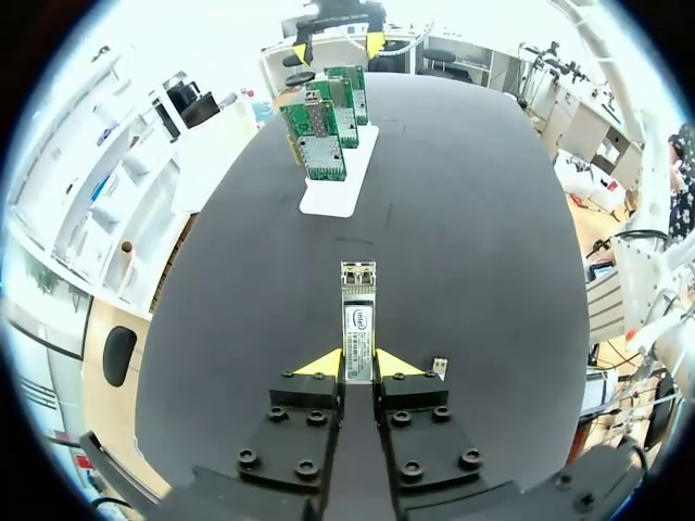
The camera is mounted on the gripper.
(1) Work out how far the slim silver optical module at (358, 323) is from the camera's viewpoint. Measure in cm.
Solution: About 9.5 centimetres.
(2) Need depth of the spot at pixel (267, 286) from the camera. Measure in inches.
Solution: About 10.9 inches.
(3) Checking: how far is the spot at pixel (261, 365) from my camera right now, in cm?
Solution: About 23.2 centimetres.
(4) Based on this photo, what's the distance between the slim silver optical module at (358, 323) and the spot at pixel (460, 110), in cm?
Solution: About 57.6 centimetres.
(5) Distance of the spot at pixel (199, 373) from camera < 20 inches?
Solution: Yep.
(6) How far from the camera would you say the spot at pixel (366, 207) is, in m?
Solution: About 0.312 metres.
